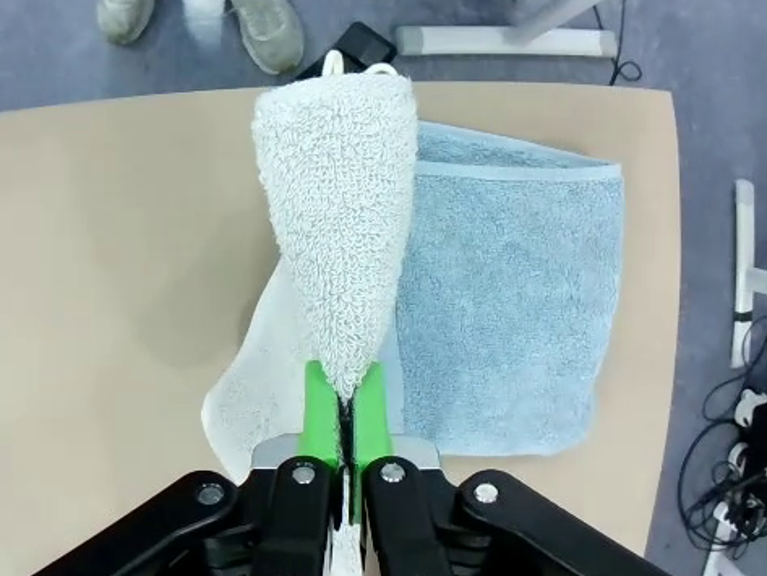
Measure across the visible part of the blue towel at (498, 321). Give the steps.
Real span ≈ 18.8 cm
Opposite edges: (475, 455), (530, 145)
Span in pixels = √((530 - 475)² + (455 - 145)²) = 315 px
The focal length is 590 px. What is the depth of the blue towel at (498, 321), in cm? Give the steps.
Depth = focal length · real span / span in pixels = 590 · 18.8 / 315 = 35.2 cm
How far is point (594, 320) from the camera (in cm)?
32.5
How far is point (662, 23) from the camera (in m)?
1.225
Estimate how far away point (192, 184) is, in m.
0.337
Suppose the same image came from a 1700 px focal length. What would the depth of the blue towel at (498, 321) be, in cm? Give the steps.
Depth = focal length · real span / span in pixels = 1700 · 18.8 / 315 = 101.5 cm
